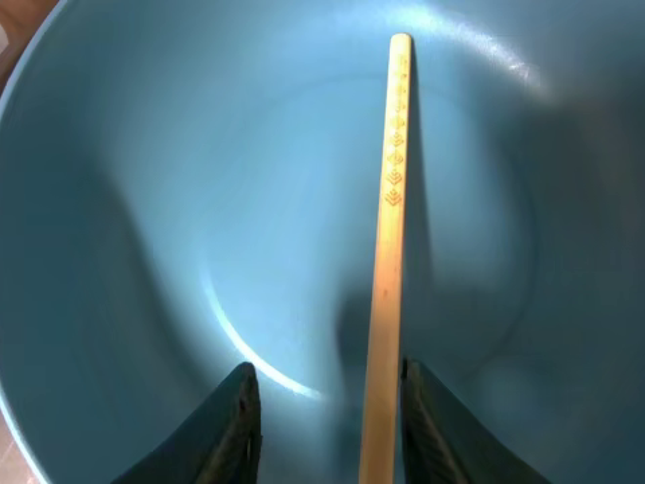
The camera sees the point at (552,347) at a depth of 13.6 cm.
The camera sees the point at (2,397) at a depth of 9.8 cm.
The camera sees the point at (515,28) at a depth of 14.7 cm.
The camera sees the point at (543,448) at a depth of 12.1 cm.
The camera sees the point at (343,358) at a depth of 14.4 cm.
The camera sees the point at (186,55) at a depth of 14.9 cm.
